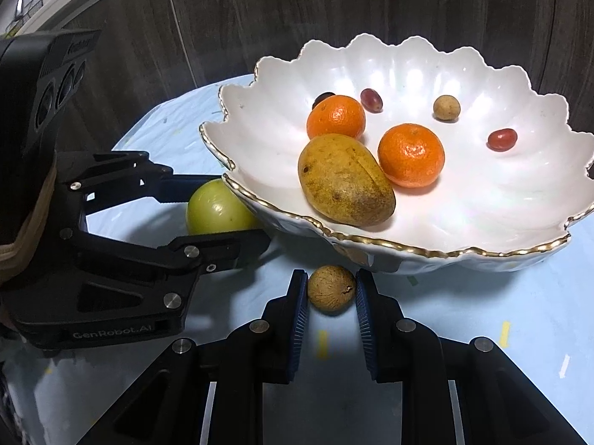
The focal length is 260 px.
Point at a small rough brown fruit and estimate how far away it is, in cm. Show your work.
Location: (332, 284)
Opposite edges: (313, 304), (348, 270)
Size in pixels = sqrt((348 - 313)**2 + (304 - 270)**2) = 49 px
True size ~ 2.3 cm
Depth = focal length * true size / size in pixels = 260 * 2.3 / 49 = 12.2 cm
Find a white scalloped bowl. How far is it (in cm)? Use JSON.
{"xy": [499, 211], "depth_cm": 14.6}
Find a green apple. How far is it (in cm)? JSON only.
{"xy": [215, 209], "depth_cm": 13.0}
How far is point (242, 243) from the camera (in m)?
0.126
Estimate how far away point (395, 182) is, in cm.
16.5
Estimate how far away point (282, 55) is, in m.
0.462
